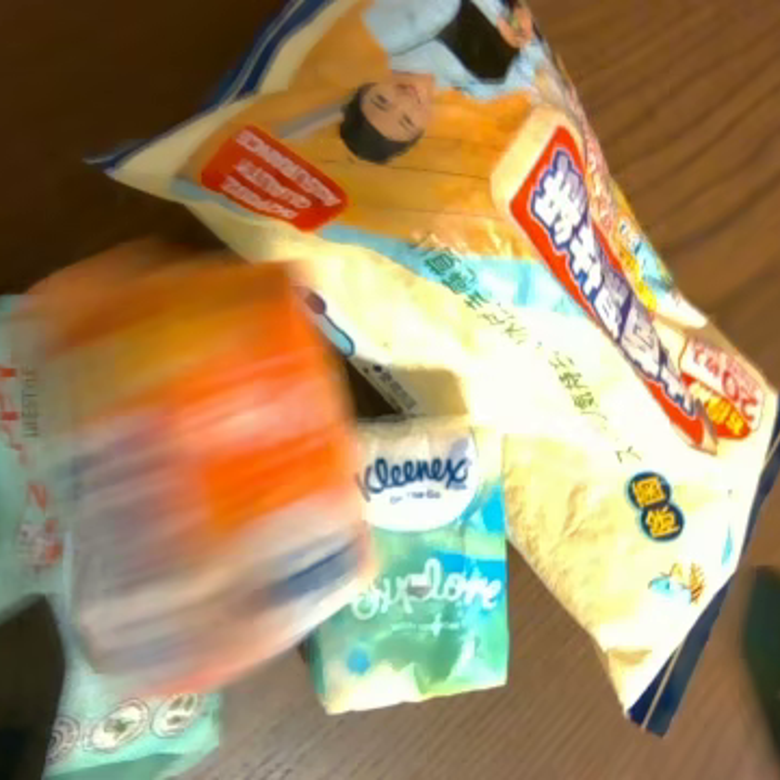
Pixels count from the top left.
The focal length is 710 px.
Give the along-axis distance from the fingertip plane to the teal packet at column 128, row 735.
Approximately 38 mm.
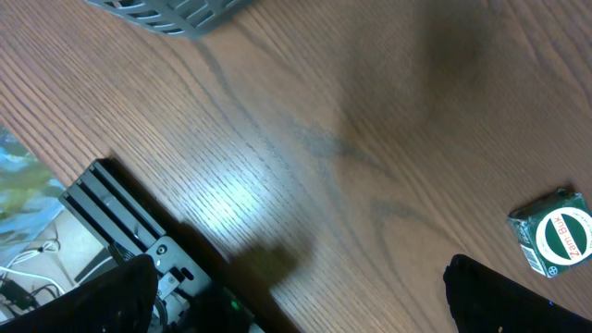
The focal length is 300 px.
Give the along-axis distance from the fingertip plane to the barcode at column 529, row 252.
Approximately 159 mm.
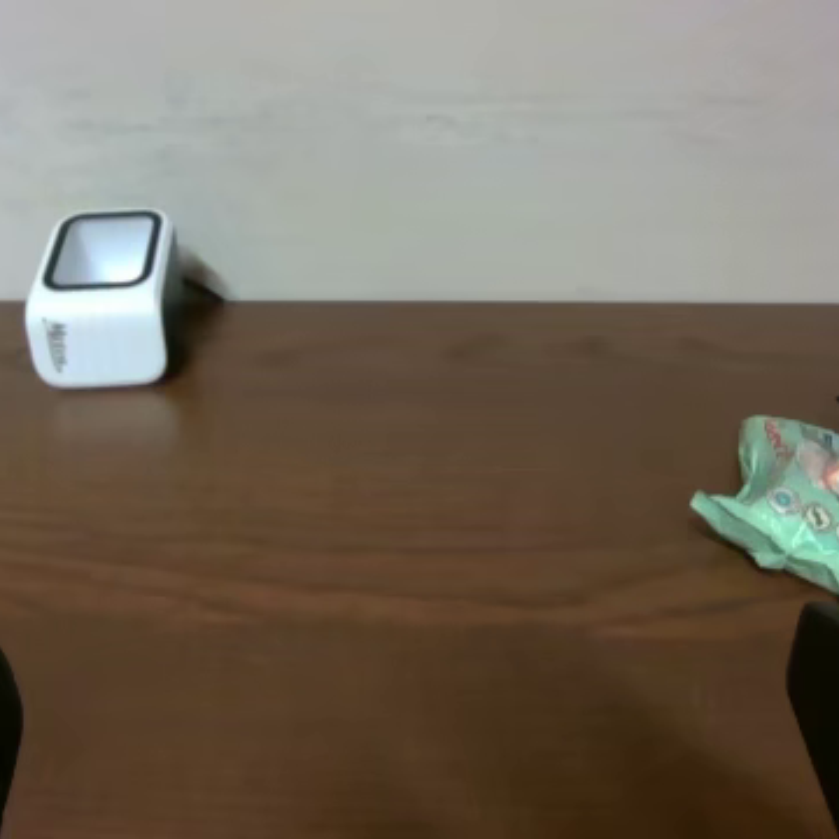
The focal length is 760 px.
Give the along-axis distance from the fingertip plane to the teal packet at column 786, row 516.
Approximately 214 mm.
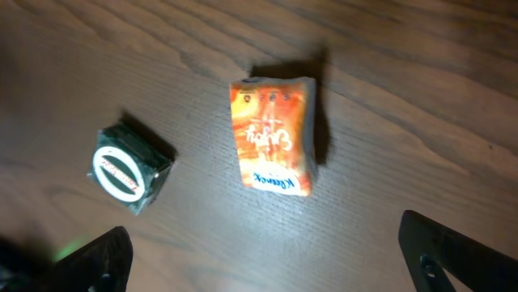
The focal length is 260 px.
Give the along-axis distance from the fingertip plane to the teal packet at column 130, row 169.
Approximately 124 mm.
